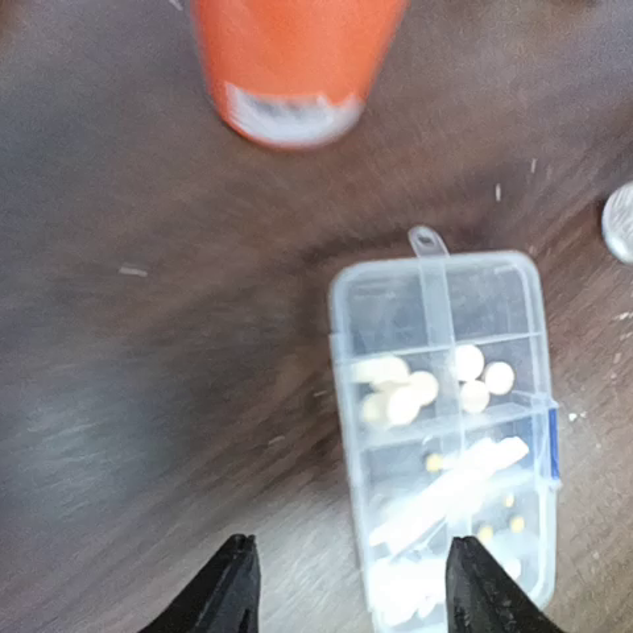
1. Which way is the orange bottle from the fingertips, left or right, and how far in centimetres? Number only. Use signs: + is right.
-1.5
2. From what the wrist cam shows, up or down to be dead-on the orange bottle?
up
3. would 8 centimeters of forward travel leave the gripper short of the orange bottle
No.
